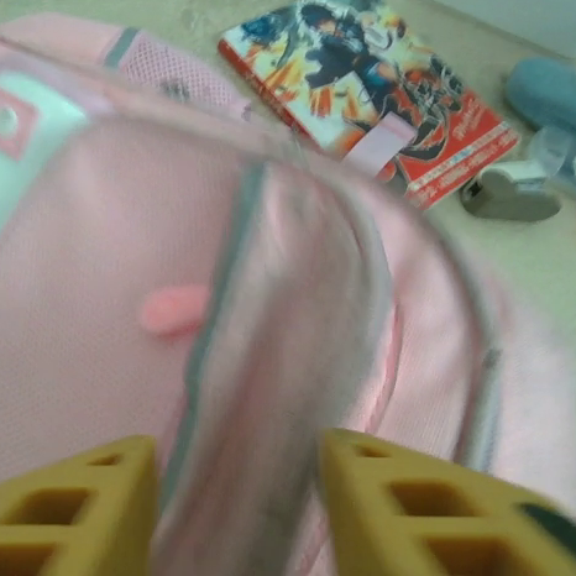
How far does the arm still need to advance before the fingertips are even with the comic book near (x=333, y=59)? 13.7 inches
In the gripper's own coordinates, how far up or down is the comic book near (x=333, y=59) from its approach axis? 2.3 inches up
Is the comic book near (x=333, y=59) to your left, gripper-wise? no
